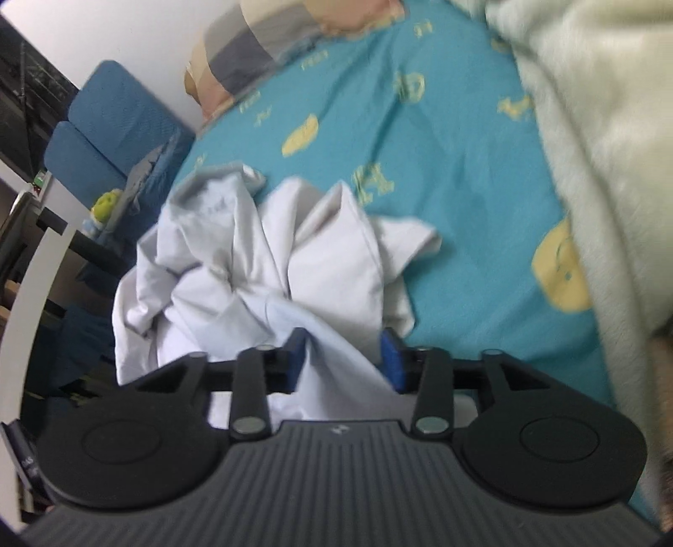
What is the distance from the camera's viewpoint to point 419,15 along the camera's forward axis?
51.7 cm

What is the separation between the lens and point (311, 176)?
357mm

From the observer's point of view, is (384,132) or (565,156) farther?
(384,132)

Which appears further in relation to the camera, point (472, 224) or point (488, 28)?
point (488, 28)

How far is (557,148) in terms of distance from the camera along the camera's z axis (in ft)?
0.53

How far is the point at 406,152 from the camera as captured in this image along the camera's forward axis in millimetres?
312

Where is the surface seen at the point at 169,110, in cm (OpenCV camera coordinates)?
(-73.5, -63.8, 106.1)

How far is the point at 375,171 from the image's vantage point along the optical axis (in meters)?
0.31

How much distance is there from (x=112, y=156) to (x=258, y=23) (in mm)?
877

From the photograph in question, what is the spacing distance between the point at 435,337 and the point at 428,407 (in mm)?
136

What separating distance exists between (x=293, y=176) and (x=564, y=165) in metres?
0.31

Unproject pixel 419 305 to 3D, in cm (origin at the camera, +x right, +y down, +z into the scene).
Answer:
(5.3, 3.0, 21.2)

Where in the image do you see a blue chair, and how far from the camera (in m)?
(114, 139), 0.998 m

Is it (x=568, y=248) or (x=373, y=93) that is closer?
(x=568, y=248)

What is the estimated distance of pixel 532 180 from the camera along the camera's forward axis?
220mm

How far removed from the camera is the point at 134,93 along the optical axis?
0.93 metres

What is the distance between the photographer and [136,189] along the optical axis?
86.5 cm

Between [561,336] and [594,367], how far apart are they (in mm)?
31
